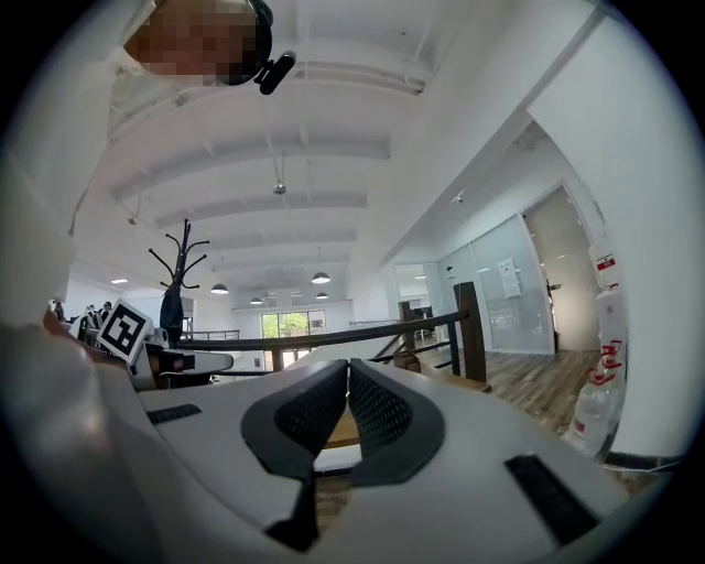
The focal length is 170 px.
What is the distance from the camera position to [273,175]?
2674 millimetres

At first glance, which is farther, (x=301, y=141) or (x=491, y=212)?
(x=491, y=212)

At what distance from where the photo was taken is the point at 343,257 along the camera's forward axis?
6.117m

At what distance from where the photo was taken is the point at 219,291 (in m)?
4.024

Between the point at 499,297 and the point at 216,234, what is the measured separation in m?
7.050

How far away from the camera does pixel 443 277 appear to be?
4.263 meters

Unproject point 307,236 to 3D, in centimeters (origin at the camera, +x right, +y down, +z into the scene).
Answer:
(-136.9, -131.7, 476.4)

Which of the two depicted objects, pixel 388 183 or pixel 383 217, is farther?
pixel 383 217

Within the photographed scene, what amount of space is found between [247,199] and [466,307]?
434.5cm

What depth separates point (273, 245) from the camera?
456.1 cm

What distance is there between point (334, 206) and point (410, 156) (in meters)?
2.131

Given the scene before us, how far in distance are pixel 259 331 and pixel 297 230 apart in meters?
4.280

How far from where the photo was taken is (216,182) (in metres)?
2.406

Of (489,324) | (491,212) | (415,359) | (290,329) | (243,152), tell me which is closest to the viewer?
(415,359)

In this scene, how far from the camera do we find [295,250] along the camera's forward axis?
5.215 metres

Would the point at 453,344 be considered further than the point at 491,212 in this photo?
No

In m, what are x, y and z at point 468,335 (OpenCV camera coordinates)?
(1.123, 0.538, 1.402)

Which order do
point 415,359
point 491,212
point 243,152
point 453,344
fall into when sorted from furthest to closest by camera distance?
point 491,212, point 243,152, point 453,344, point 415,359

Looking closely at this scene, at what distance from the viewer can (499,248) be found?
260.9 cm

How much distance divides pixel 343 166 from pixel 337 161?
165mm

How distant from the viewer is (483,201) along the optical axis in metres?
2.680

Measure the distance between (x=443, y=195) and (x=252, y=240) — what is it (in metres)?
4.895

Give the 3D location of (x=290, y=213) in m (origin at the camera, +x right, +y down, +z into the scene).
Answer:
(-1.541, -1.632, 3.726)
